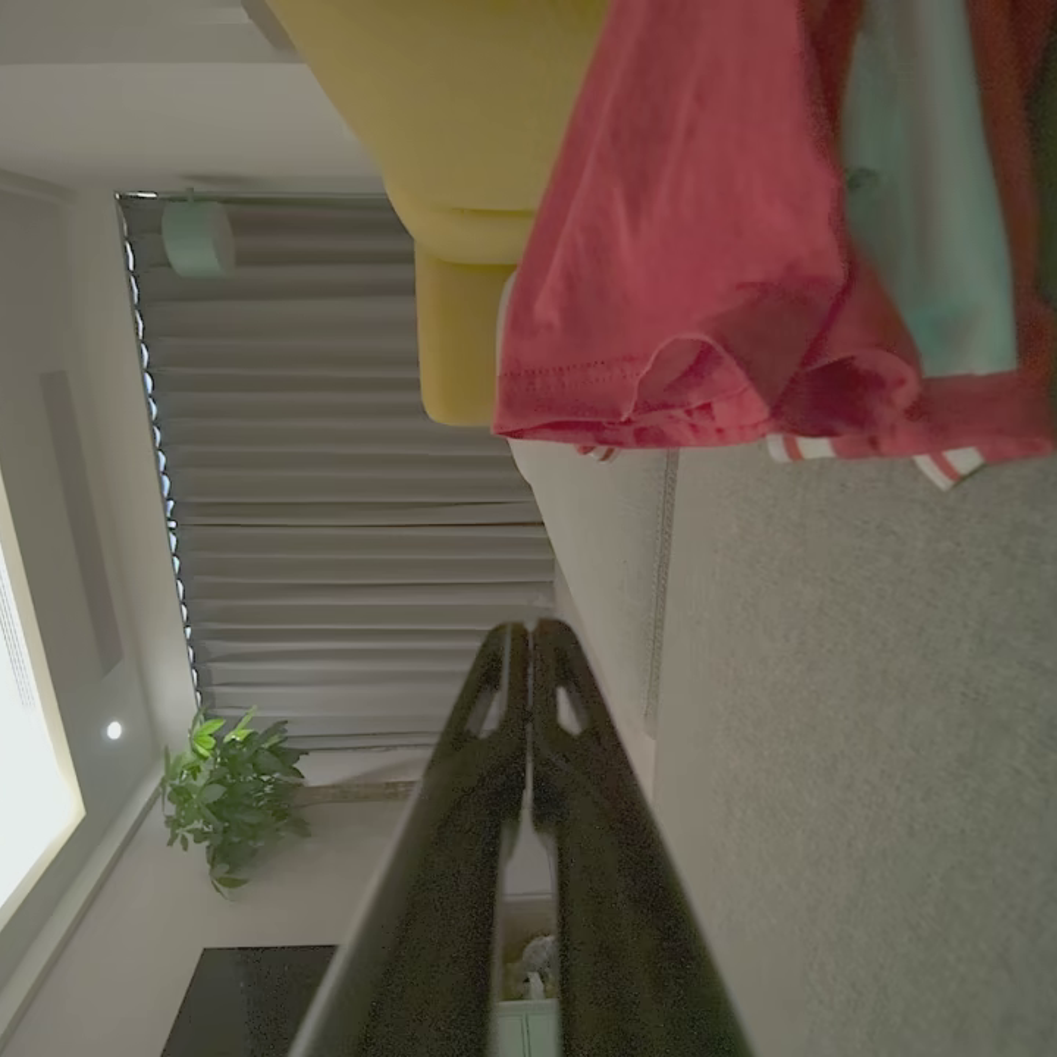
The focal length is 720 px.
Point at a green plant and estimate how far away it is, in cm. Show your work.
Position in the image: (232, 775)
Edges: (169, 843), (292, 748)
Apparent span = √((292 - 169)² + (843 - 748)²) = 155 px
Real span ≈ 70.6 cm
Depth = focal length × real span / apparent span = 720 × 70.6 / 155 = 327.9 cm
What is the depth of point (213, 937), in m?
2.99
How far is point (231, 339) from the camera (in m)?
3.45
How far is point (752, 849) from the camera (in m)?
0.27
